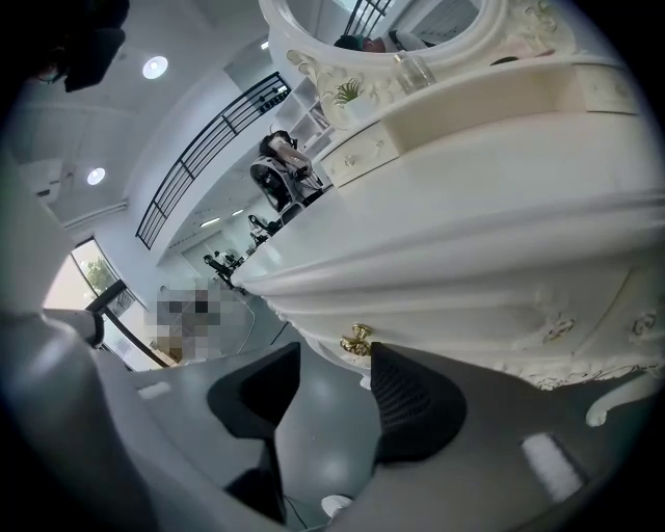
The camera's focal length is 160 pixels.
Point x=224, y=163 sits 2.76 m from the camera.
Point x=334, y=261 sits 0.08 m from the camera.
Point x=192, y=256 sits 4.25 m from the camera.
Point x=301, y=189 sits 1.19 m from the camera.
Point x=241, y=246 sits 5.12 m from the camera.
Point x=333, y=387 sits 0.72 m from the camera.
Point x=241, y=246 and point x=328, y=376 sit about 5.49 m from each other.
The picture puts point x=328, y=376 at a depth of 0.79 m.
